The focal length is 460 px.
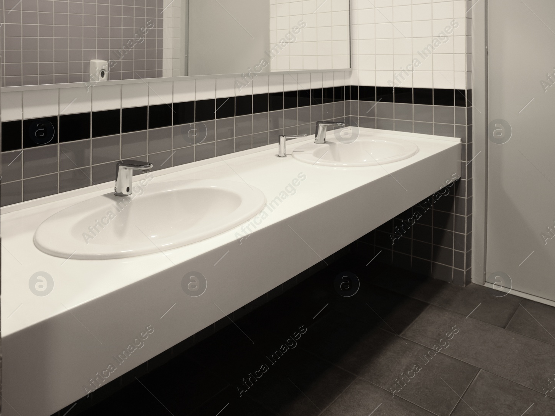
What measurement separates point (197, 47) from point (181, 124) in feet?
0.94

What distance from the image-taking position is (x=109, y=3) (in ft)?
4.60

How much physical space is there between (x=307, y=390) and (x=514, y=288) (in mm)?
1424

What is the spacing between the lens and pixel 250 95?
6.67 ft

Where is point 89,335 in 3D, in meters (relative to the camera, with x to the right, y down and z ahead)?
(-0.35, 0.24, 0.84)

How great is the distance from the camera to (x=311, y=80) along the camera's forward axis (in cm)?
240

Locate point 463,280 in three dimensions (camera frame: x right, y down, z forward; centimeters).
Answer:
(104, 40, 257)

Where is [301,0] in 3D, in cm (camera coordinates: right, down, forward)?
(12, -104, 230)

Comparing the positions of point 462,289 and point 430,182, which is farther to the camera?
point 462,289

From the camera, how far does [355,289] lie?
2.53 meters

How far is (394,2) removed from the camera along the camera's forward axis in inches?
96.9

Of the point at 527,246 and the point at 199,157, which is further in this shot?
the point at 527,246

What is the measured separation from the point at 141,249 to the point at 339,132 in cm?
180

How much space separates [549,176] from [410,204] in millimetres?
831

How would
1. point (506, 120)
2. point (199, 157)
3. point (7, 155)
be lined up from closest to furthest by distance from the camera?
1. point (7, 155)
2. point (199, 157)
3. point (506, 120)

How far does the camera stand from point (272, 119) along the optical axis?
2170 mm

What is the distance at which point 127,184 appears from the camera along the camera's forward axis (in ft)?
4.58

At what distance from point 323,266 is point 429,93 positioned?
115 centimetres

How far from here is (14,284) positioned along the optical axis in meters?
0.89

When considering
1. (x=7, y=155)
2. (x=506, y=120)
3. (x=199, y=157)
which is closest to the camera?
(x=7, y=155)

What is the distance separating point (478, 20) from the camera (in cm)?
229

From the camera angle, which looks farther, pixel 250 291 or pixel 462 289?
pixel 462 289

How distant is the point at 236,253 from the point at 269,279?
18cm
